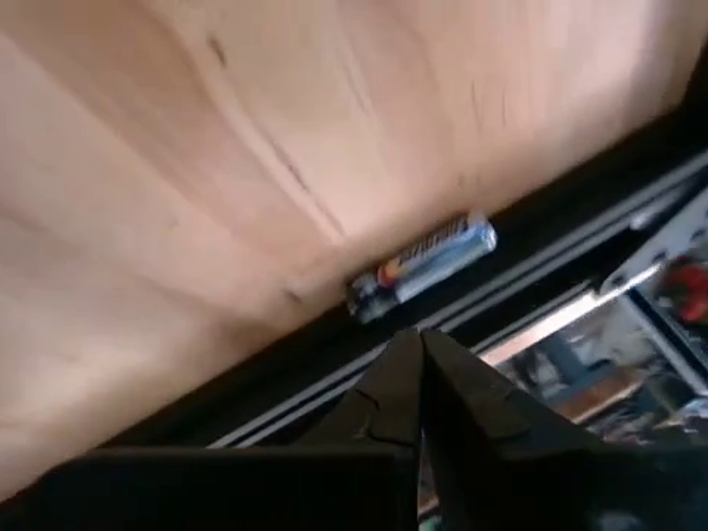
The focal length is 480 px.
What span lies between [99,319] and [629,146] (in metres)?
0.164

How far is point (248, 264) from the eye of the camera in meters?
0.125

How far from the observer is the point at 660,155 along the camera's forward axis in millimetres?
149

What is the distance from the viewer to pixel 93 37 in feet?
0.230

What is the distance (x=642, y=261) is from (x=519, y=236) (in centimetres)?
7.6

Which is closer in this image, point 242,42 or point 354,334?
point 242,42

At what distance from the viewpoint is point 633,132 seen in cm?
15.1

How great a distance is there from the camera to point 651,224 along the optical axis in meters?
0.172

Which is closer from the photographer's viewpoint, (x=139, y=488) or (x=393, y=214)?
(x=139, y=488)

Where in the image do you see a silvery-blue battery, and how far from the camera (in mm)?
(422, 266), 145 mm

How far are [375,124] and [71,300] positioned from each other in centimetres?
7.8

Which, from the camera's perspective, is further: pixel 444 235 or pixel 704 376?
pixel 704 376

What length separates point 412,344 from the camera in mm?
94

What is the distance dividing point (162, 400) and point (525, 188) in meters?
0.138

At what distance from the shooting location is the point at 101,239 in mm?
99

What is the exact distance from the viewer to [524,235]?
0.153m

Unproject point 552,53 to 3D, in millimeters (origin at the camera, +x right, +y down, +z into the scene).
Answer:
(46, -50, 109)

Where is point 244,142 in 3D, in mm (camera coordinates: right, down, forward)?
(-21, -24, 95)
